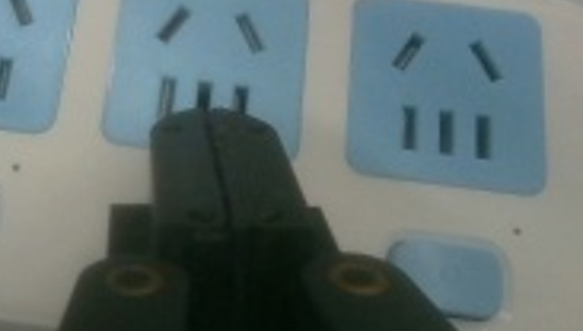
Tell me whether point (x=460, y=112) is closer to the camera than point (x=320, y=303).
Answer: no
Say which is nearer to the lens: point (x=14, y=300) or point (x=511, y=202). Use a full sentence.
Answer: Checking point (x=14, y=300) against point (x=511, y=202), the one with less depth is point (x=14, y=300).
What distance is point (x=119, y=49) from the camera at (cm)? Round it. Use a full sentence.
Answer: Looking through the camera, point (x=119, y=49) is about 12cm away.
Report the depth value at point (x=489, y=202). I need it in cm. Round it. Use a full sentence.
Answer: Along the camera's viewing axis, point (x=489, y=202) is 13cm out.
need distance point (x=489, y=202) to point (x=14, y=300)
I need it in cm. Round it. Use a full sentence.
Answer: Measured point to point, point (x=489, y=202) and point (x=14, y=300) are 8cm apart.
